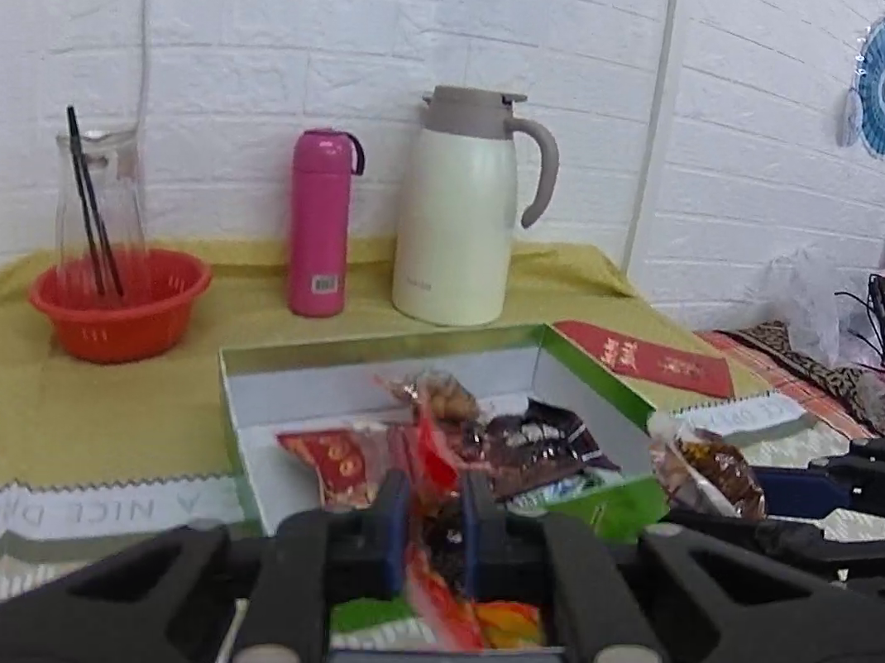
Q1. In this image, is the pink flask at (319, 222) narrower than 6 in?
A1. Yep

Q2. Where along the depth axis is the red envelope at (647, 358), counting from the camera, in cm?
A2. 66.6 cm

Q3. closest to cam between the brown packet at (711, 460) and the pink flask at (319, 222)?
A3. The brown packet

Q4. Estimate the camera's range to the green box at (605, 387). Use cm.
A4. 47.2 cm

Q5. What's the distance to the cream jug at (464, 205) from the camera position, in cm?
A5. 64.5 cm

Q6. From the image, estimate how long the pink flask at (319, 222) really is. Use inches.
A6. 8.1 in

